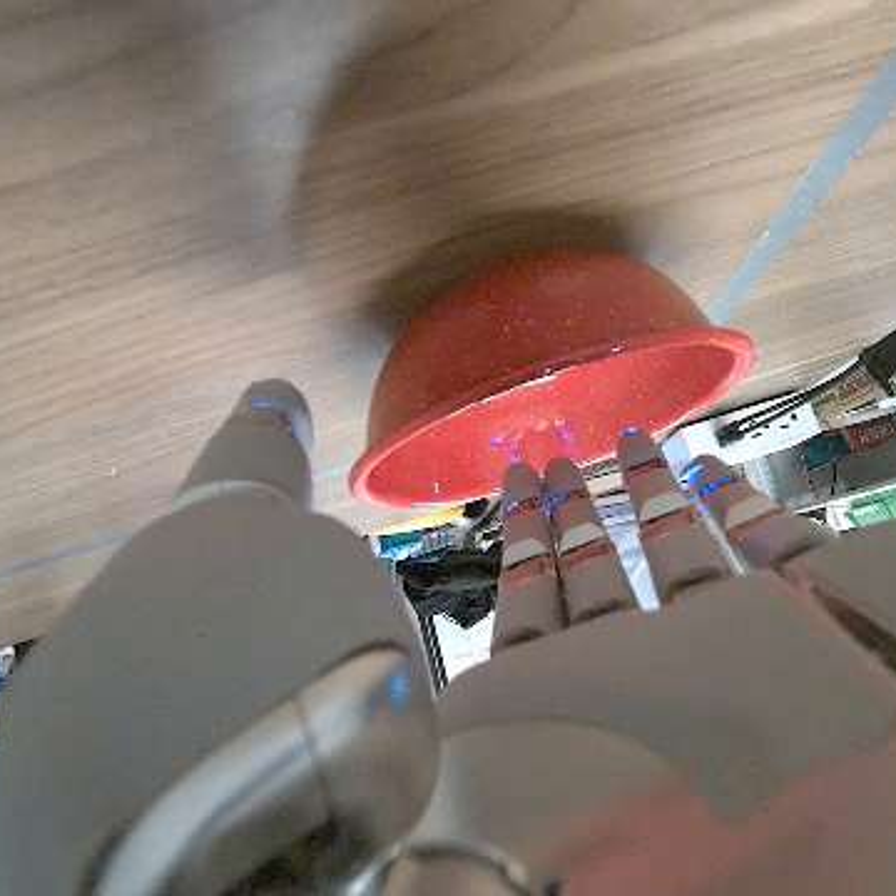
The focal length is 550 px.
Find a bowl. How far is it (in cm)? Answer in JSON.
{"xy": [541, 362], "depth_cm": 15.0}
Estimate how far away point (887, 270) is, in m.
0.32
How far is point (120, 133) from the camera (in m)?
0.11
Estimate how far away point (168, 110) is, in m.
0.11
